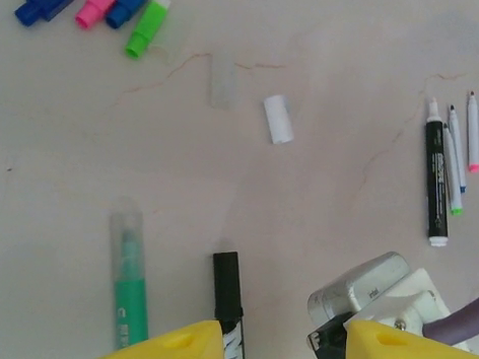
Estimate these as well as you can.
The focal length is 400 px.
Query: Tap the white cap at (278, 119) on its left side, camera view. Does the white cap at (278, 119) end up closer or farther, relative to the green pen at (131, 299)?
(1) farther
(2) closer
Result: 1
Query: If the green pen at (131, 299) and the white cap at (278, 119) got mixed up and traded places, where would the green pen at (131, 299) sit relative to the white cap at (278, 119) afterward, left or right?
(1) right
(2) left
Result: 1
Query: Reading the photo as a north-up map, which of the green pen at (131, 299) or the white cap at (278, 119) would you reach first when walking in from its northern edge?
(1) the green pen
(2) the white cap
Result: 2
